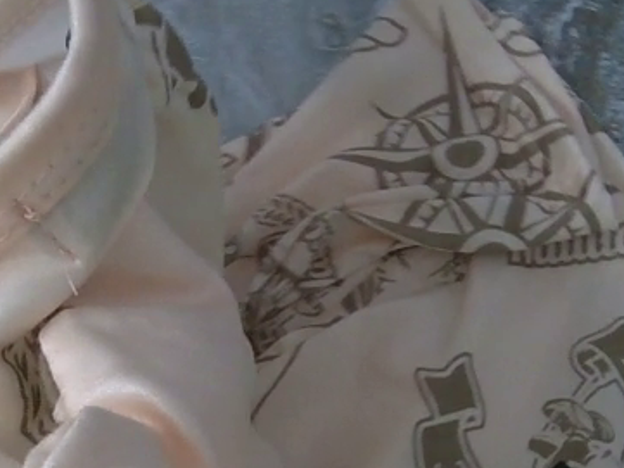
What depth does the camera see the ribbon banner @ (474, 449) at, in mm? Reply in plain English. 226 mm from the camera.
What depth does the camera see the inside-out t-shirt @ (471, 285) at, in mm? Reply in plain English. 250 mm from the camera.
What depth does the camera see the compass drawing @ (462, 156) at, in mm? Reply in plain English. 268 mm from the camera.
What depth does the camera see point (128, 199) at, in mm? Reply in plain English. 91 mm from the camera.
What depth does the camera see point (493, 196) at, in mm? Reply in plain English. 255 mm from the camera.
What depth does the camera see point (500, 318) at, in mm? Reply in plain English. 243 mm from the camera.
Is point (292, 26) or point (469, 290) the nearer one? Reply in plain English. Point (469, 290) is closer.
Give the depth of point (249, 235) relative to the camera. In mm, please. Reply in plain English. Somewhere near 263 mm.
